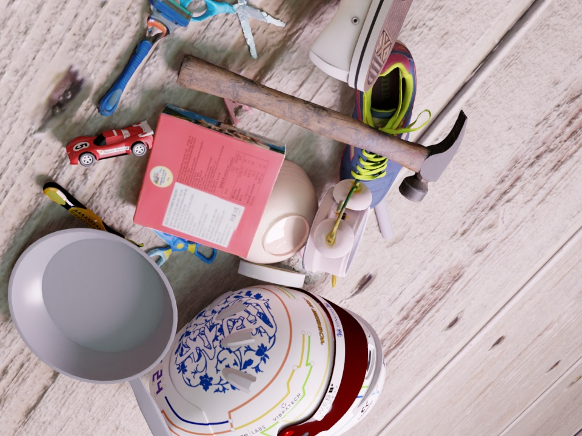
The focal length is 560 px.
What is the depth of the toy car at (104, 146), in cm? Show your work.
Edges: (67, 155), (153, 134)
Physical size: about 9.5 cm
Size in pixels = sqrt((153 - 67)^2 + (155 - 134)^2) = 89 px
Depth = focal length * physical size / size in pixels = 560 * 9.5 / 89 = 59.8 cm
